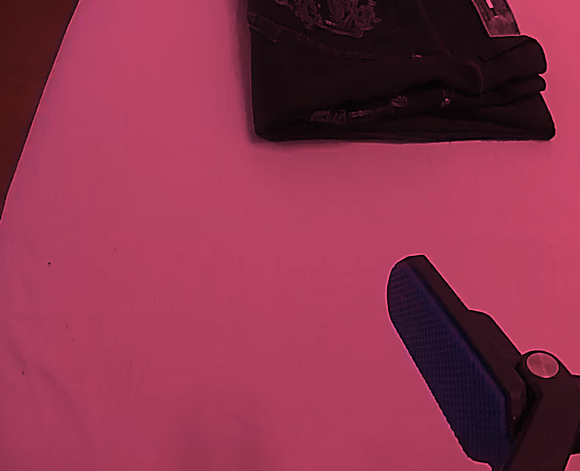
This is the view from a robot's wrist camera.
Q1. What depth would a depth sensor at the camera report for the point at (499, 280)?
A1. 292 millimeters

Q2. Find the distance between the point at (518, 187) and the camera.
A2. 338 millimeters

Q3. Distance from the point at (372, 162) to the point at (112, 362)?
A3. 203 millimeters

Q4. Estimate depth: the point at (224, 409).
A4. 227 millimeters

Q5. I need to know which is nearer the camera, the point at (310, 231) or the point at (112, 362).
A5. the point at (112, 362)

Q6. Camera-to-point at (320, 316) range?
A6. 260 millimeters

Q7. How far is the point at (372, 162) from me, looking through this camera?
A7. 322 millimeters

